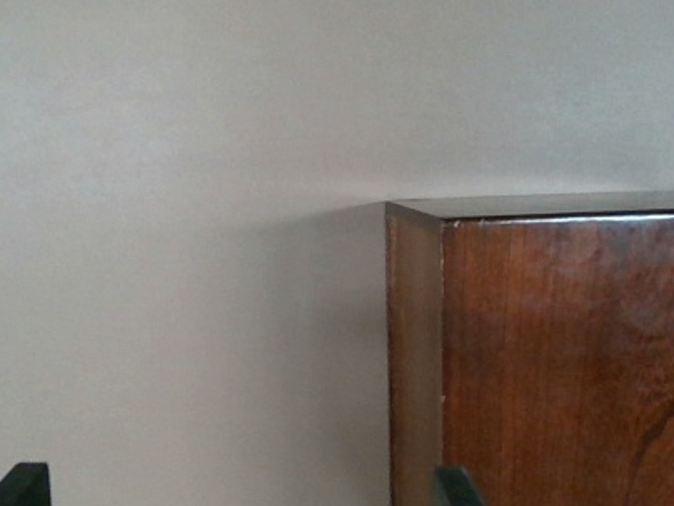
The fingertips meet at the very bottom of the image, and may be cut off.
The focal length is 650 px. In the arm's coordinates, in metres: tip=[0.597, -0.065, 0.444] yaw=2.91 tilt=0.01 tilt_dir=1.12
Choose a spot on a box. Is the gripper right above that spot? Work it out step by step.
Box: pixel (626, 418)
Where the gripper would land: (271, 276)
Gap right in the image: about 0.228 m
Gap up in the image: about -0.070 m
Image right, in the arm's axes = (cos(yaw), sin(yaw)) = (cos(2.91), sin(2.91)) = (-0.973, 0.230)
Image up, in the arm's axes = (-sin(yaw), cos(yaw)) = (-0.230, -0.973)
Move = gap right * image right + gap up * image up = 0.228 * (-0.973, 0.230) + (-0.070) * (-0.230, -0.973) = (-0.206, 0.121) m
Target = tip + move = (0.597, -0.065) + (-0.206, 0.121) = (0.391, 0.056) m
Length of the move = sqrt((-0.206)^2 + 0.121^2) = 0.239 m
Lined up (within 0.02 m)? 0.239 >= 0.02, so no
